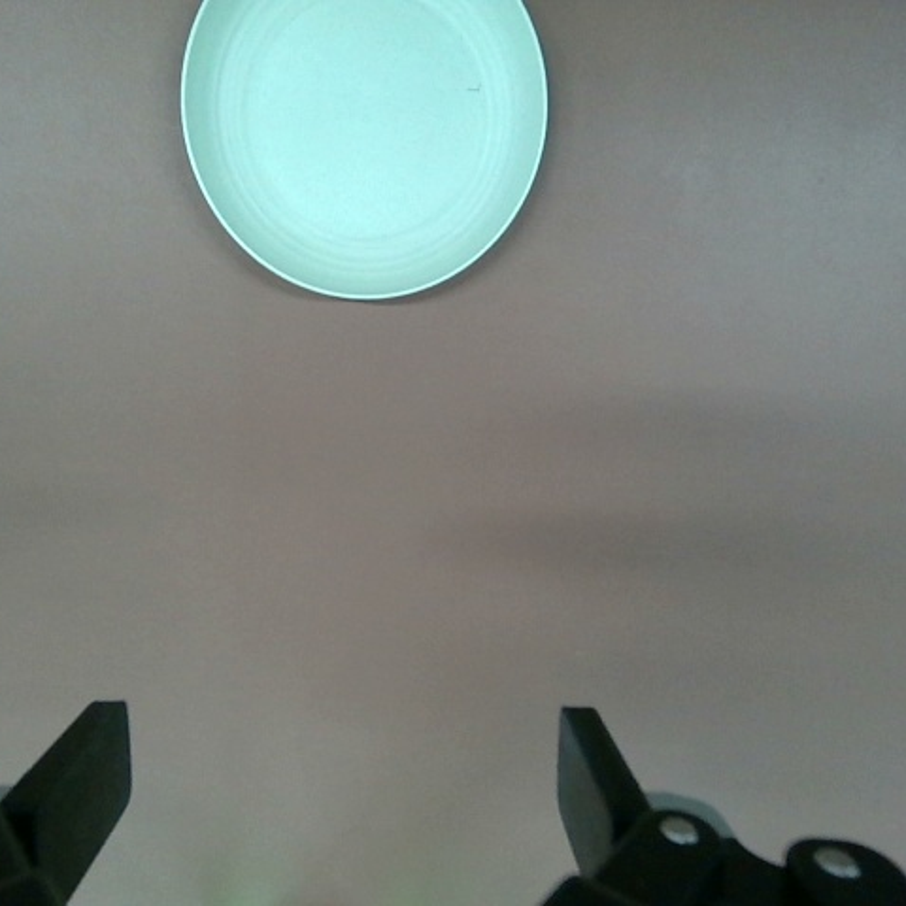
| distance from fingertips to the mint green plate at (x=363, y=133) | 16 in |
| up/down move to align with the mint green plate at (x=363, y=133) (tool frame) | up 9 in |
